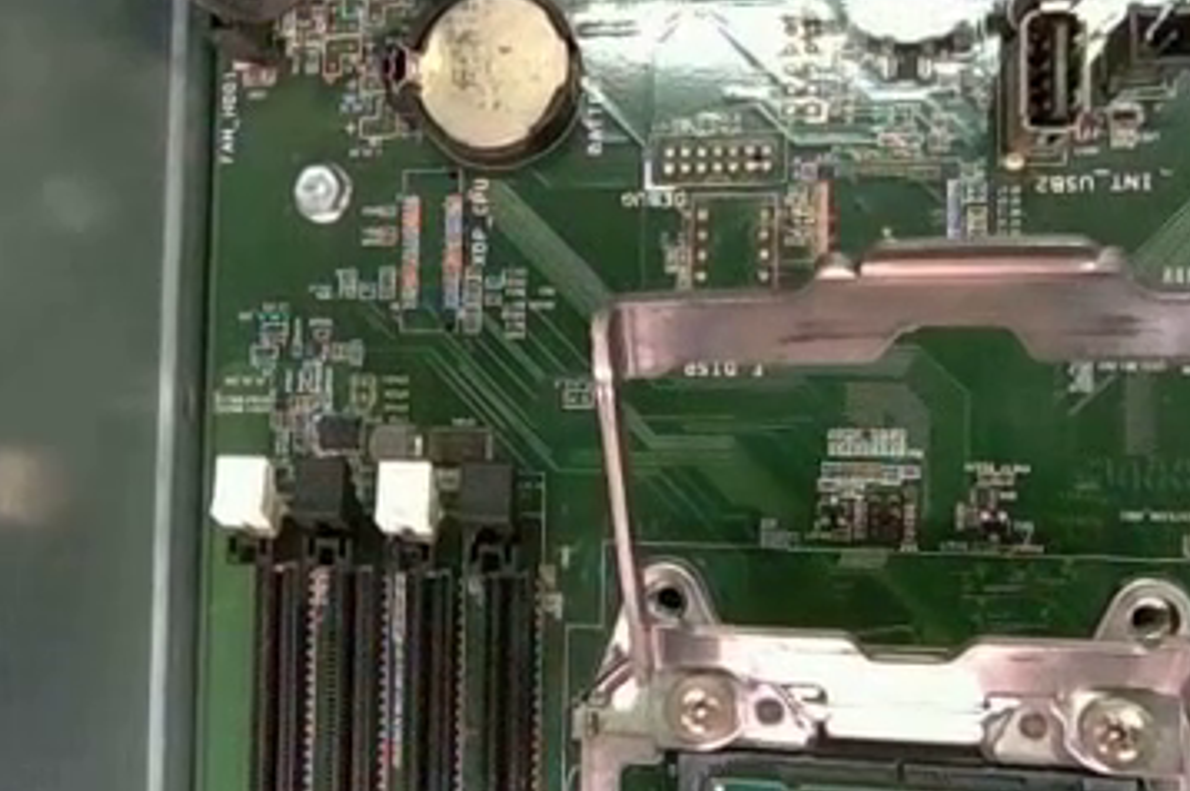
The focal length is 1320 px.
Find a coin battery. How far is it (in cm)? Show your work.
Pixel: (500, 74)
Endpoints: (428, 134), (555, 7)
Apparent size = √((555 - 428)² + (134 - 7)²) = 180 px
Actual size ≈ 2.2 cm
Distance = focal length · actual size / apparent size = 1320 · 2.2 / 180 = 16.1 cm
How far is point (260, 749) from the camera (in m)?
0.17
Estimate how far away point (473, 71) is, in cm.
16.6
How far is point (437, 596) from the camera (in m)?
0.17
